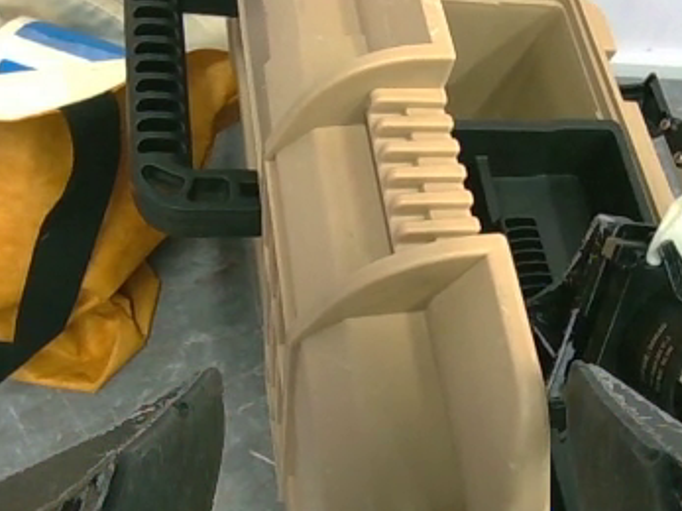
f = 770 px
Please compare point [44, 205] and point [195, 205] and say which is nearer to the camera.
point [195, 205]
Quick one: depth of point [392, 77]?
19.0 centimeters
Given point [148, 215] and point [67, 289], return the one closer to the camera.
point [148, 215]
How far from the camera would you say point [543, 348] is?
40.7 centimeters
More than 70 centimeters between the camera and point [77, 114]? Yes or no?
no
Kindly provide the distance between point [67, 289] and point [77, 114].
13.0 centimeters
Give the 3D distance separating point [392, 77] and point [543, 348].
25.6 centimeters
